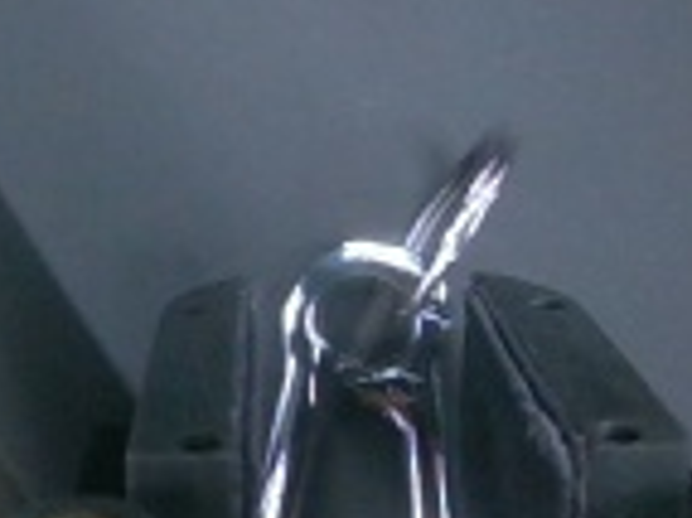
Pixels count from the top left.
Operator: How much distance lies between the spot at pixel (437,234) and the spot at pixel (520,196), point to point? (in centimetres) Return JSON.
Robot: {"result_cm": 1.6}
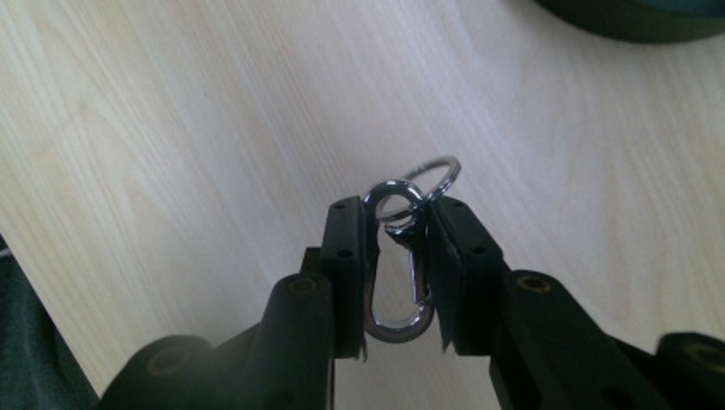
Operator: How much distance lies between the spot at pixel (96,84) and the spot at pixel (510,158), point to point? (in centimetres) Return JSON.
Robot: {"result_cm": 18.0}
